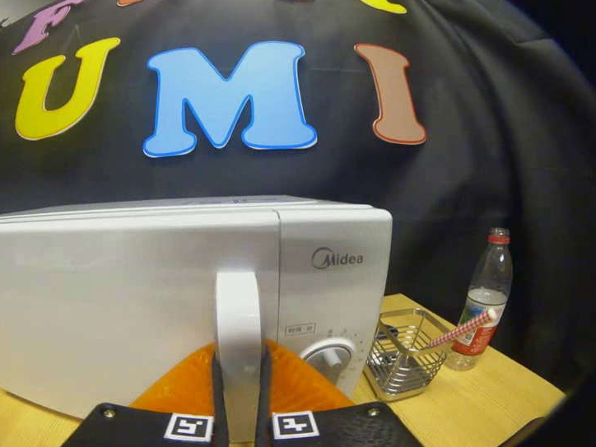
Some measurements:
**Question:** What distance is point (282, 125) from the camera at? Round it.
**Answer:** Approximately 47 cm.

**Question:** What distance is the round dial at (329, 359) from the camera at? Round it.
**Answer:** Approximately 13 cm.

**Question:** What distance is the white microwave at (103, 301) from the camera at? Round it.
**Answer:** Approximately 11 cm.

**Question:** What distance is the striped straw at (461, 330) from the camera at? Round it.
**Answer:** Approximately 21 cm.

